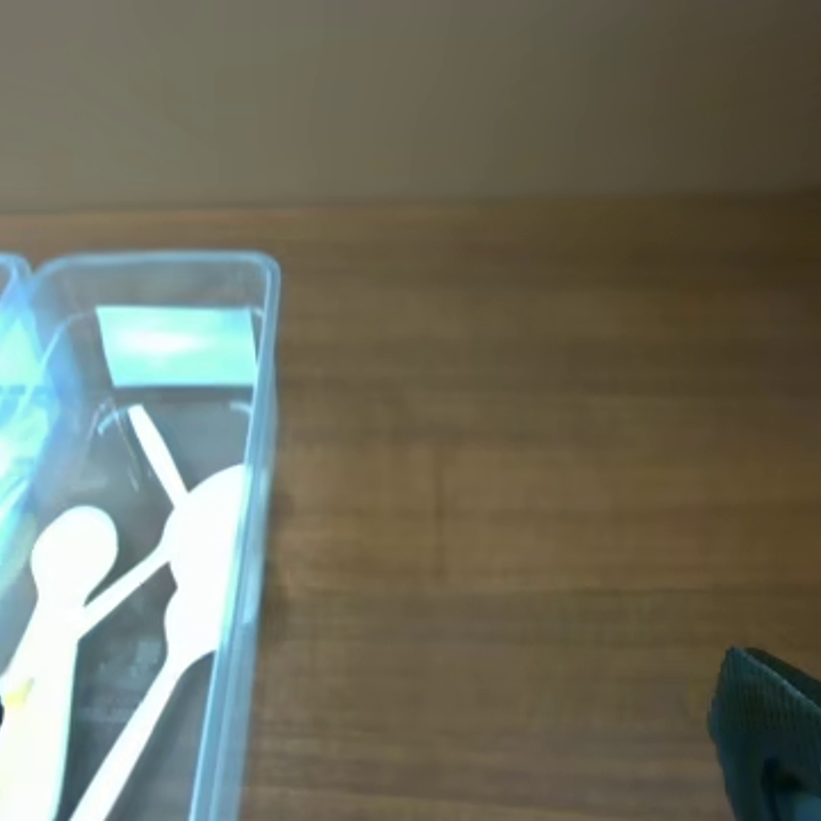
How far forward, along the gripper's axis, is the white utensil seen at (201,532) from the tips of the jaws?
The white utensil seen at (201,532): 23.9 cm.
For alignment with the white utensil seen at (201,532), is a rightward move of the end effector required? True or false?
false
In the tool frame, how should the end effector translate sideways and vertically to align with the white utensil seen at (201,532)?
You'd move 7.8 cm left and 14.0 cm down.
